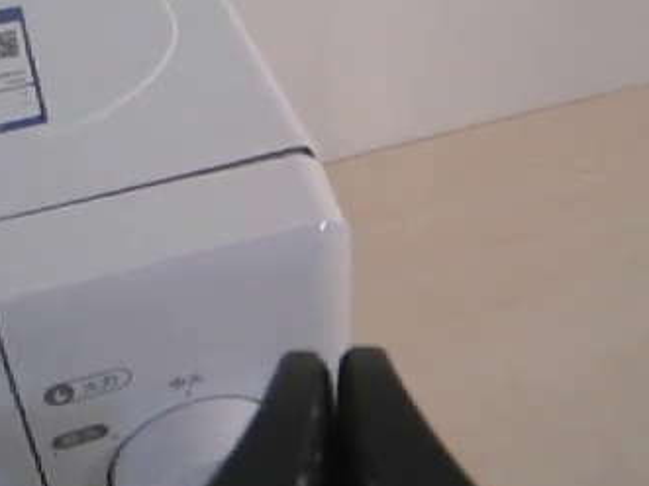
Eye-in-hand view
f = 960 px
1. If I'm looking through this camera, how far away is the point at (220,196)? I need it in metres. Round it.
Its depth is about 0.23 metres.
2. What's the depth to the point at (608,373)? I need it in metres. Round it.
0.52 metres, roughly.
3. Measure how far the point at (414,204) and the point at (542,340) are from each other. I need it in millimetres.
Just about 136 millimetres.
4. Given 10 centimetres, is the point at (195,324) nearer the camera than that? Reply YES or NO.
NO
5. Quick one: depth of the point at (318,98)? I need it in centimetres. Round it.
Close to 62 centimetres.
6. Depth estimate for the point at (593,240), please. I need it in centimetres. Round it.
I'd say 60 centimetres.
